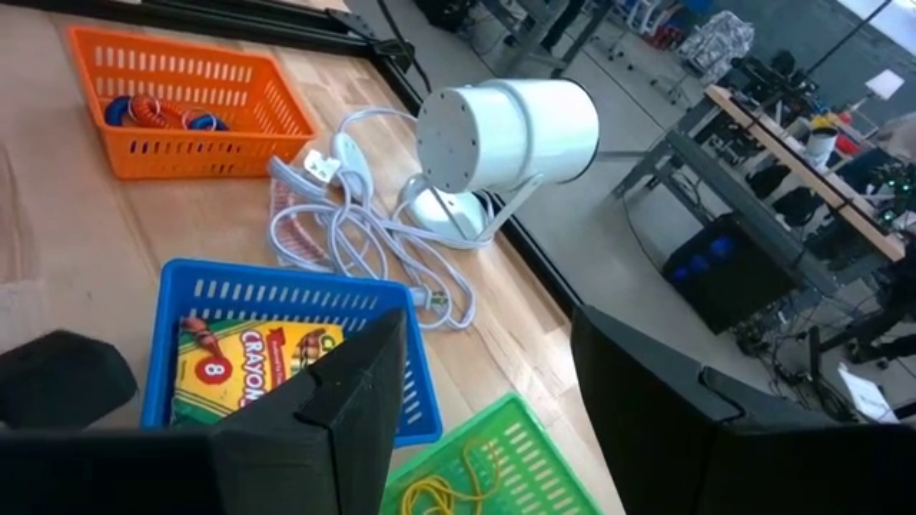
Q1. If I push the orange basket seen at (x=226, y=83) from its left side, will it move toward the centre or away from the centre of the photo?
A1. toward the centre

Q2. With col = 1 - int(2 * x / width), which index would the orange basket seen at (x=226, y=83) get, column 0 or column 1?
A2. column 1

